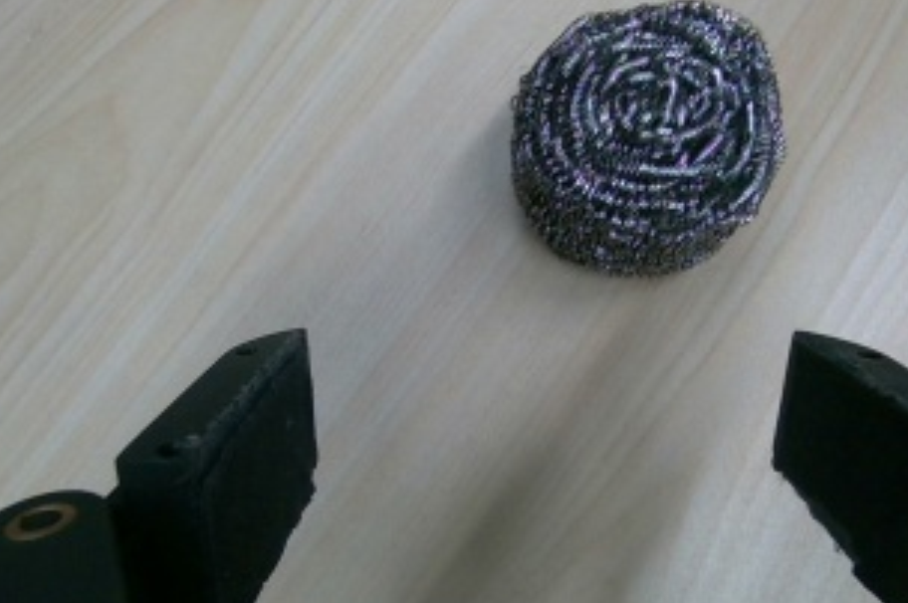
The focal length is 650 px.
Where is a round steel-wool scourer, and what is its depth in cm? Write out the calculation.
Position in the image: (649, 135)
Edges: (509, 152), (780, 127)
Size in the image = √((780 - 509)² + (152 - 127)²) = 272 px
Physical size ≈ 5.6 cm
Depth = focal length × physical size / size in the image = 650 × 5.6 / 272 = 13.4 cm
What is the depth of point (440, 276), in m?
0.165
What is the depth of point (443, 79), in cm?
17.8
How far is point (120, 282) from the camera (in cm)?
16.8
